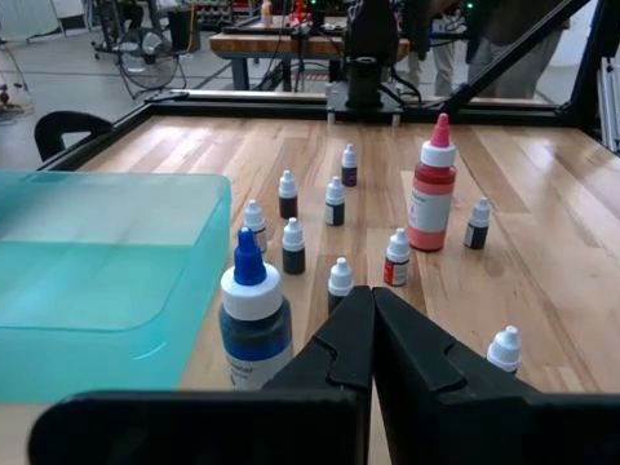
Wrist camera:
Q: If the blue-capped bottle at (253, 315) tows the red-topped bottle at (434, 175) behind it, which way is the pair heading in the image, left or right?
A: Left.
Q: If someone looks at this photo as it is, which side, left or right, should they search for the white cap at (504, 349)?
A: Right.
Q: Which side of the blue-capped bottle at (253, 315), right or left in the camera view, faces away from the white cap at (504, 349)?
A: Left.
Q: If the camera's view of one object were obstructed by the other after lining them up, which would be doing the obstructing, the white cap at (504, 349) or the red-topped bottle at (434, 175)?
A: The white cap.
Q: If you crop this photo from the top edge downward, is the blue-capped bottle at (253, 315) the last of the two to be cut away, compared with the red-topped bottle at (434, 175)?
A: Yes.
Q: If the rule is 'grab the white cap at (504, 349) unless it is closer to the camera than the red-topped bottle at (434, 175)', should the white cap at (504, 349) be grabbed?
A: No.
